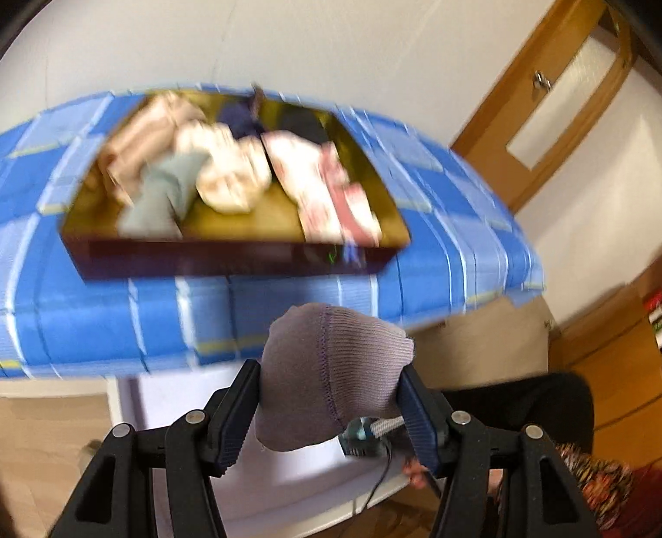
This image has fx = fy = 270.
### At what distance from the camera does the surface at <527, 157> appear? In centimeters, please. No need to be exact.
99 cm or so.

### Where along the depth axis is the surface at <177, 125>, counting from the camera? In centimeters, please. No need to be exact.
Estimated at 22 cm.

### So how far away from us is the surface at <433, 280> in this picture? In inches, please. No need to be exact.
12 in.

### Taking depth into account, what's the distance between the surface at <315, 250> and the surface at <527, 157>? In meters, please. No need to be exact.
~1.39 m

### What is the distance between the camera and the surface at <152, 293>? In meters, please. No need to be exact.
0.17 m, roughly.

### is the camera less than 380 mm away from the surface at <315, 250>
Yes

